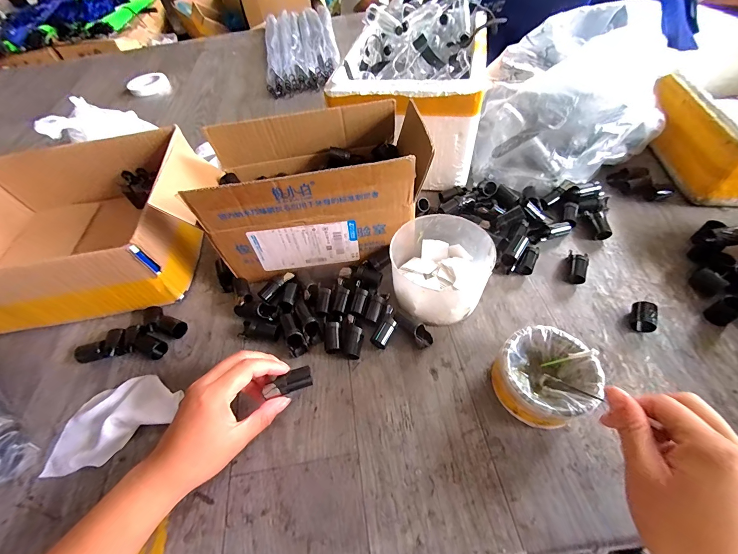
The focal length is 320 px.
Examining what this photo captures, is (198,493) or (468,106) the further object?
(468,106)

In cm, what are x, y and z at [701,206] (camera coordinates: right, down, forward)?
(47.1, -10.0, 44.7)

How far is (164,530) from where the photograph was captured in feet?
0.934

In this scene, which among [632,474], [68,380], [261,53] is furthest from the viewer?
[261,53]

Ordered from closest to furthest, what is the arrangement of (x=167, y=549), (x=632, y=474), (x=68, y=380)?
(x=632, y=474) → (x=167, y=549) → (x=68, y=380)

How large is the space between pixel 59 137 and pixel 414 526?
709mm

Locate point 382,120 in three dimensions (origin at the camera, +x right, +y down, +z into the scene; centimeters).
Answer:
(1.7, -20.0, 40.5)

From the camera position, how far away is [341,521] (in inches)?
10.92

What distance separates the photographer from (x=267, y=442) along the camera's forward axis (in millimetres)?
323

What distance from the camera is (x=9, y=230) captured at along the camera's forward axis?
528mm

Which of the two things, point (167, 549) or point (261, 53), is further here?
point (261, 53)

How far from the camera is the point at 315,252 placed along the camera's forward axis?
41.0 cm

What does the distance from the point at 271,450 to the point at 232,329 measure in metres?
0.159

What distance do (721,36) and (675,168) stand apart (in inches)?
16.55

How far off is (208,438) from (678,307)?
1.680 feet

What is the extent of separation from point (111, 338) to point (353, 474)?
0.336 metres

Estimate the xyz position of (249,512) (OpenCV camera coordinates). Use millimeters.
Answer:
(-109, 215, 288)

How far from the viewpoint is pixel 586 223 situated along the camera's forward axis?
446 mm

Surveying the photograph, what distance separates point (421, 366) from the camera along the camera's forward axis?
354 mm

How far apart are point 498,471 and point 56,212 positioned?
0.796m

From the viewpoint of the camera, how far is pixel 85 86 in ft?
2.934

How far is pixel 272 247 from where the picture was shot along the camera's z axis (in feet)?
1.288

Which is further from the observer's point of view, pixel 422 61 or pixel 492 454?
pixel 422 61
